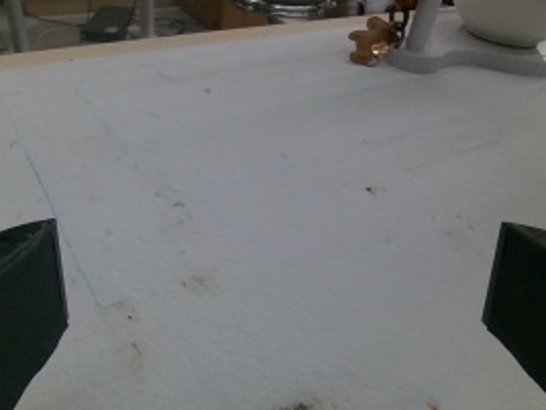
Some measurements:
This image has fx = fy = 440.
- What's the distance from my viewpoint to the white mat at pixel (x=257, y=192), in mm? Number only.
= 257
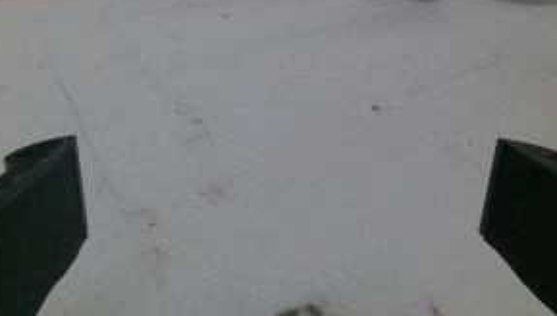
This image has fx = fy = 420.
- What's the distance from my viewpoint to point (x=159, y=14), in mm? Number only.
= 334
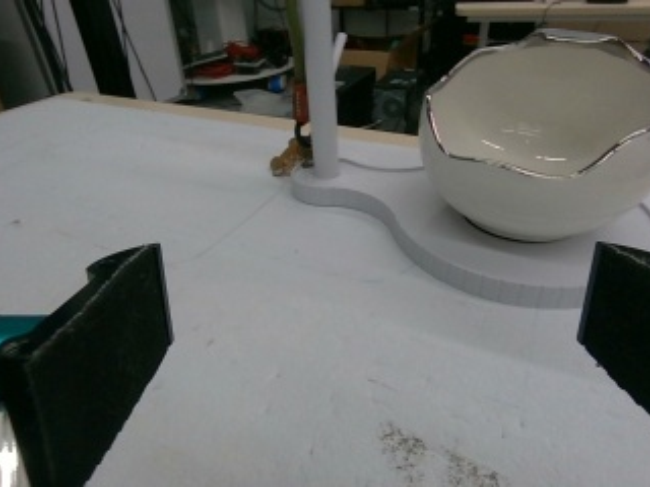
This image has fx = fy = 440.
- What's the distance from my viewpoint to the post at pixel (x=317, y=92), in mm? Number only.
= 313
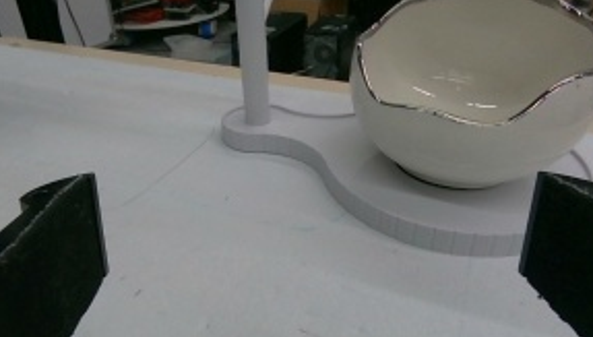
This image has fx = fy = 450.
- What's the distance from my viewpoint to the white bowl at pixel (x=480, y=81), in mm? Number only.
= 319
